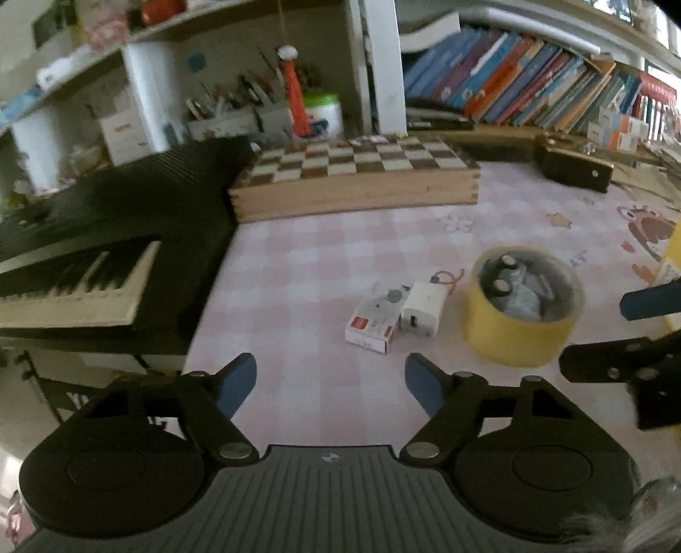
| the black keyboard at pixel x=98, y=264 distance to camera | 31.8 centimetres |
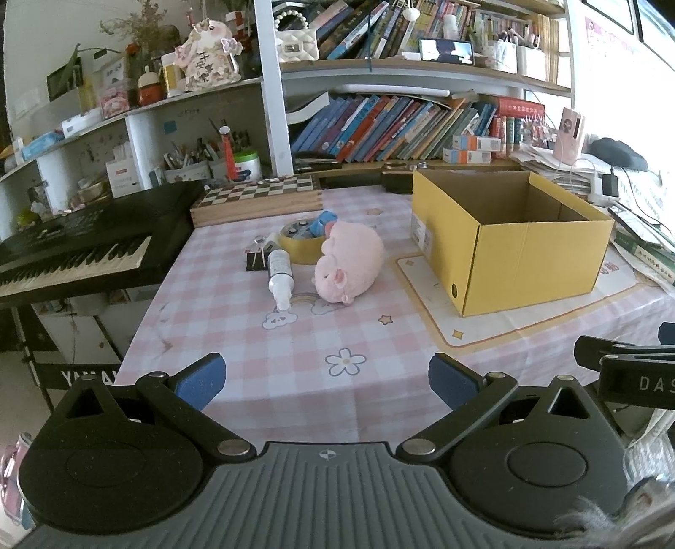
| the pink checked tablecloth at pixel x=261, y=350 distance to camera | 33.0 centimetres |
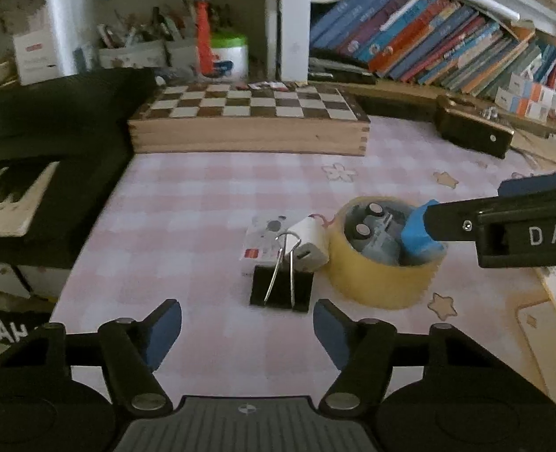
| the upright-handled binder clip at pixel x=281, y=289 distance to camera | 22.1 centimetres |
